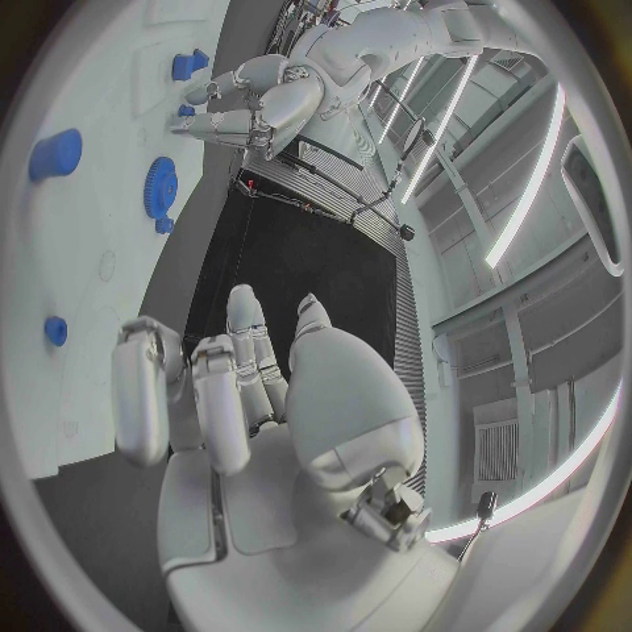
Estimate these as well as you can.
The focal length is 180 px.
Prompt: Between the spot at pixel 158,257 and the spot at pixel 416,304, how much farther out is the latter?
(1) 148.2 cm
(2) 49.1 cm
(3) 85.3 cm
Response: 1

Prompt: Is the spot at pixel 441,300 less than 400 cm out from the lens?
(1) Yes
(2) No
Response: 1

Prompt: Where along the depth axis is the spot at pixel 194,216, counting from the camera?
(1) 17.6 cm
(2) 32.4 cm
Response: 2

